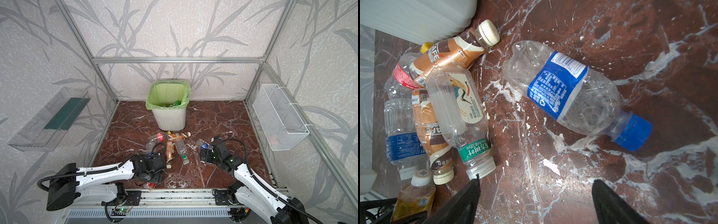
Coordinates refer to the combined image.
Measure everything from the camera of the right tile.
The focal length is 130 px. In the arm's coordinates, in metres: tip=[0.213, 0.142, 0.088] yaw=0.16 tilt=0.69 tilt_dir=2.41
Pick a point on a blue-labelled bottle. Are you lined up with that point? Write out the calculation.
Blue-labelled bottle: pixel (565, 87)
Where the gripper would land if lowered vertically: (561, 157)
Offset right in the picture ~ 0.016 m
Offset up in the picture ~ 0.075 m
Picture right, in the arm's axes = (cos(yaw), sin(yaw)) = (cos(0.16), sin(0.16)) = (0.987, 0.159)
Picture up, in the arm's axes = (-sin(yaw), cos(yaw)) = (-0.159, 0.987)
Move = offset right * picture right + offset up * picture up = 0.016 * (0.987, 0.159) + 0.075 * (-0.159, 0.987) = (0.004, 0.077) m
New position = tip + move = (0.213, 0.142) + (0.004, 0.077) = (0.217, 0.219) m
Length of the move = sqrt(0.004**2 + 0.077**2) = 0.077 m
Lined up (within 0.02 m)? 0.077 >= 0.02, so no
